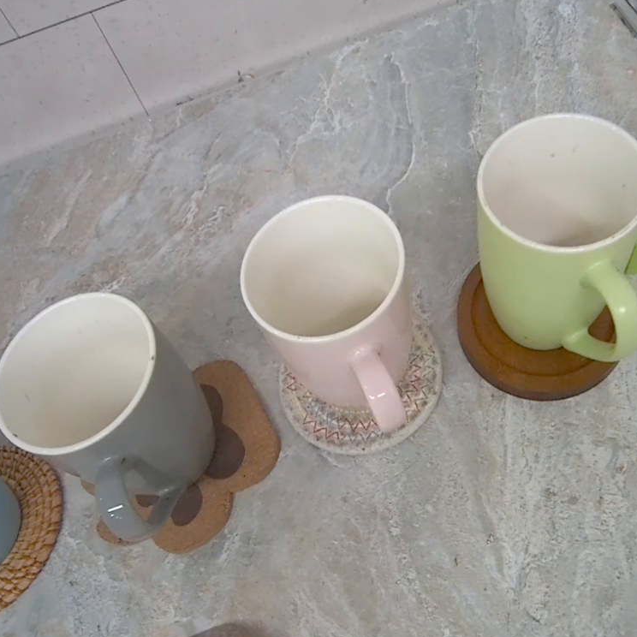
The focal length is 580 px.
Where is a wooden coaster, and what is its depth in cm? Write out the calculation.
Pixel: (528, 373)
Endpoints: (458, 306), (581, 393)
Apparent size = √((581 - 458)² + (393 - 306)²) = 151 px
Actual size ≈ 9.3 cm
Distance from the camera = focal length × actual size / apparent size = 580 × 9.3 / 151 = 35.7 cm
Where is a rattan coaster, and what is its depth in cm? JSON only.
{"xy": [32, 555], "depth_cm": 35.4}
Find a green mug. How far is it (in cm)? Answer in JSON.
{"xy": [562, 181], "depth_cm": 31.8}
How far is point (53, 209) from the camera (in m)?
0.480
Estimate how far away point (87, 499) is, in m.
0.369
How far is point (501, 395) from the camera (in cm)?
36.1
